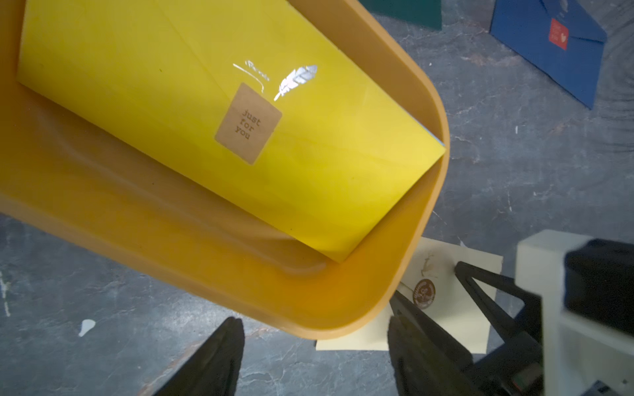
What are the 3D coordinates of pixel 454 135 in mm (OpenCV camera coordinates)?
(148, -64, 235)

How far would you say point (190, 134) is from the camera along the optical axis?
4.94 inches

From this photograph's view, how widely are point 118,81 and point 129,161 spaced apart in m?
0.05

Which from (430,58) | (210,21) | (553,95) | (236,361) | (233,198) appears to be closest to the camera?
(236,361)

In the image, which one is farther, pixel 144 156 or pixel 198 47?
pixel 144 156

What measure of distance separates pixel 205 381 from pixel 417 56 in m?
0.27

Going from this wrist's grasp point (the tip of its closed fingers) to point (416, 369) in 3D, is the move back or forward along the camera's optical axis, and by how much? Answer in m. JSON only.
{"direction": "back", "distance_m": 0.024}

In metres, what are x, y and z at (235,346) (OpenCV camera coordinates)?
(-0.031, 0.054, 0.087)

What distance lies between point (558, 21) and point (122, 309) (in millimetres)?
536

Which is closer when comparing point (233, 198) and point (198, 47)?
point (198, 47)

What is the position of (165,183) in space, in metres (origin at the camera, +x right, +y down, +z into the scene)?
(-0.102, -0.010, 0.152)

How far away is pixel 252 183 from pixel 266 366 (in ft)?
0.47

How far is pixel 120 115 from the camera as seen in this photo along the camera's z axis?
11.9 cm

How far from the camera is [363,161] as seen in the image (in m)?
0.14

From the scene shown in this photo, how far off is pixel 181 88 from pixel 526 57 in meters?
0.37

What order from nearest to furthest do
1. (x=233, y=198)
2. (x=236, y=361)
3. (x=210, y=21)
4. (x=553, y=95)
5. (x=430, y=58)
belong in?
(x=236, y=361) → (x=210, y=21) → (x=233, y=198) → (x=430, y=58) → (x=553, y=95)

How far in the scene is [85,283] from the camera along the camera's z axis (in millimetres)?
140

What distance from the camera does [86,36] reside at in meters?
0.10

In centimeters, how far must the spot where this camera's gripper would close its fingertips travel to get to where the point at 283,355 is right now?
11.7

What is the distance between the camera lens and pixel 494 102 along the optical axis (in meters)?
0.25

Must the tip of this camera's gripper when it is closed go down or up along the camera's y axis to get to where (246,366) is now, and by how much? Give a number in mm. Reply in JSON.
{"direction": "down", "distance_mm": 73}

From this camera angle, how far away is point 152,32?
0.11 metres

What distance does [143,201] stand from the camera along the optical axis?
0.14 m

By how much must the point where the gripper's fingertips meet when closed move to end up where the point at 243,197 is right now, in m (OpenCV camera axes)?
(-0.046, -0.052, 0.048)

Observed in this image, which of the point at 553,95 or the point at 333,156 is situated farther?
the point at 553,95

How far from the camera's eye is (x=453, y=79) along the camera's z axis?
9.11 inches

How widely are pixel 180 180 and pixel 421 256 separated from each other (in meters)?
0.23
